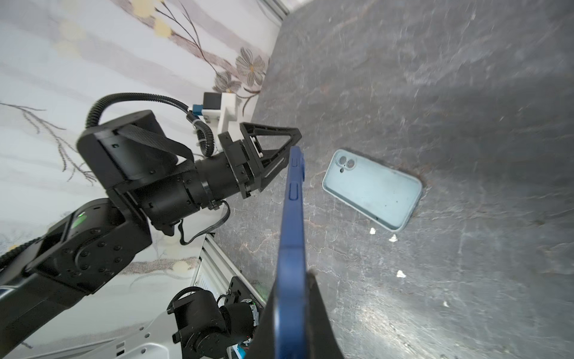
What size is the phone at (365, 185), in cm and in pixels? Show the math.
Physical size ≈ 15.2 cm
Edge pixels: (328, 167), (413, 209)
Apparent size = √((413 - 328)² + (209 - 167)²) = 95 px
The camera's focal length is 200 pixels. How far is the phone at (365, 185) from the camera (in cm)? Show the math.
Distance from the camera = focal length × physical size / apparent size = 200 × 15.2 / 95 = 32.0 cm
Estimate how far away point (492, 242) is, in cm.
21.0
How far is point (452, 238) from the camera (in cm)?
23.4
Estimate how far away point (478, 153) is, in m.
0.236
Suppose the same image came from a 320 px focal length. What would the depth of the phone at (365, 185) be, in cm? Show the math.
Distance from the camera = focal length × physical size / apparent size = 320 × 15.2 / 95 = 51.2 cm
